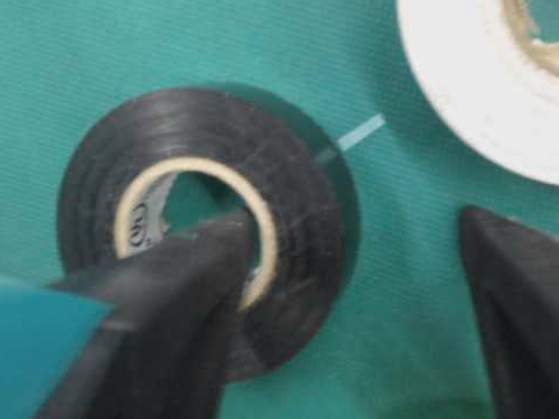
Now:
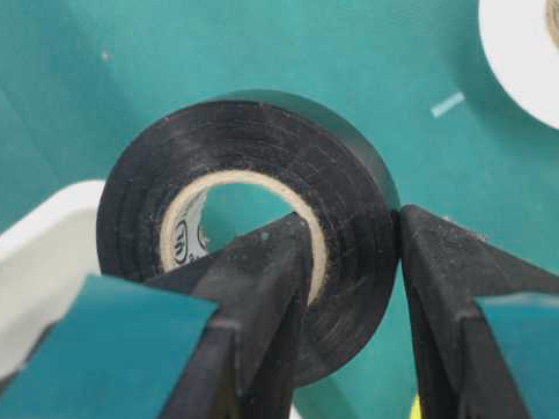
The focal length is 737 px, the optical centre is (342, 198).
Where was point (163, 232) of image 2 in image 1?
moved
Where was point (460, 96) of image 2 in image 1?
[377, 121]
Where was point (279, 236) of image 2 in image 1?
on the gripper
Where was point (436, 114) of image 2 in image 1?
[346, 145]
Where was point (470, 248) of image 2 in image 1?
on the gripper
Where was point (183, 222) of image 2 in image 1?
moved
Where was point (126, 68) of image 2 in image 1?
out of view
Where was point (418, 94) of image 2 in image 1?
[317, 116]
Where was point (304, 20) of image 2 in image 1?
[150, 7]
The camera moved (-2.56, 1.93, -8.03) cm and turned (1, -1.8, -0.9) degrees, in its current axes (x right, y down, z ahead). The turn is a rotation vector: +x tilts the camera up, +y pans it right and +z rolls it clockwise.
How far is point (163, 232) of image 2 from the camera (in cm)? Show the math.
In image 1: it moved, so can't triangulate
Estimated depth ≈ 15.8 cm
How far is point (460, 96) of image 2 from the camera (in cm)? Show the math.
In image 1: (377, 121)
Lens distortion: small
With the camera's turn undone = (377, 121) rotated by (-1, 1.8, 0.9) degrees = (401, 135)
Disparity in x = 401 - 460 = -59 px
Pixels from centre = 401 - 342 = 59 px
Depth = (focal length · move right - pixels from centre · move ahead) / disparity = (737 · (-2.56) - 59 · (-8.03)) / (-59) = (-1886.72 - (-473.77)) / (-59) = -1412.95 / (-59) = 23.9 cm
